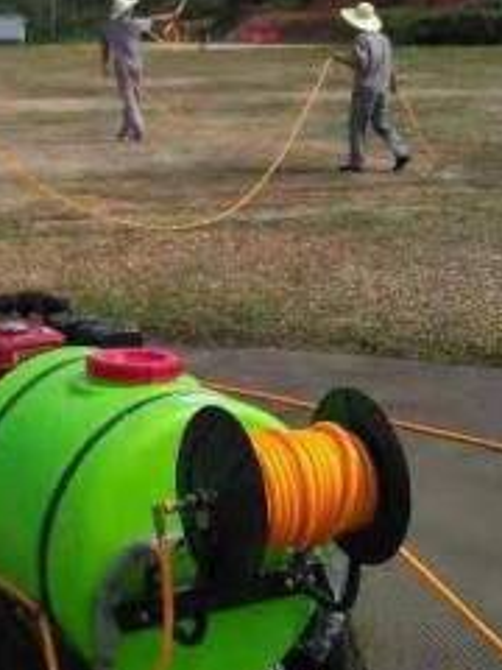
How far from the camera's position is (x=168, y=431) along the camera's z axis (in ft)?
13.0

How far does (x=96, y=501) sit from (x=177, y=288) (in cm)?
690

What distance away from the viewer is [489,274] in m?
11.1

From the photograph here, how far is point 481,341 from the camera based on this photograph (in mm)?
9128

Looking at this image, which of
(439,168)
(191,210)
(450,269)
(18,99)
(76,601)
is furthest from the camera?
(18,99)

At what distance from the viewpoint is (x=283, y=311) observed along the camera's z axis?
393 inches

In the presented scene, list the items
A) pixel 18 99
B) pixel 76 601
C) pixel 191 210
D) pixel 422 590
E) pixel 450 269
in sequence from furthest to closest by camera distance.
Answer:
pixel 18 99 > pixel 191 210 > pixel 450 269 > pixel 422 590 > pixel 76 601

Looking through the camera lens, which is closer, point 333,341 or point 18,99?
point 333,341

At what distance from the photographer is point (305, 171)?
17815 mm

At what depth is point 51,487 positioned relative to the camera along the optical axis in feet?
12.9

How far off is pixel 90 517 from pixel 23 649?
427 mm

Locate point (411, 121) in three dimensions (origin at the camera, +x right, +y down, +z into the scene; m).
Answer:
(2.42, -3.23, 23.82)

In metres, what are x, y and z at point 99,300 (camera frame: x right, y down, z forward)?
(-1.00, -0.23, 10.33)

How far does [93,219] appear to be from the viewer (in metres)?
14.2

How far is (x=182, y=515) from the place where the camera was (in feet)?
12.5

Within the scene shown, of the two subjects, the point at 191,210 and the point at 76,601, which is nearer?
the point at 76,601

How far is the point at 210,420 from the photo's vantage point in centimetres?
375

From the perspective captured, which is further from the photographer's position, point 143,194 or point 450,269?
point 143,194

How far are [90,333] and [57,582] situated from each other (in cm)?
117

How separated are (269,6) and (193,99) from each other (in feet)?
155

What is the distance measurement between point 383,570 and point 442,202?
30.7 ft

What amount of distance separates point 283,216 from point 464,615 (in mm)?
8975

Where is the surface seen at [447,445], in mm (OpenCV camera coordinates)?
(887, 493, 7321)
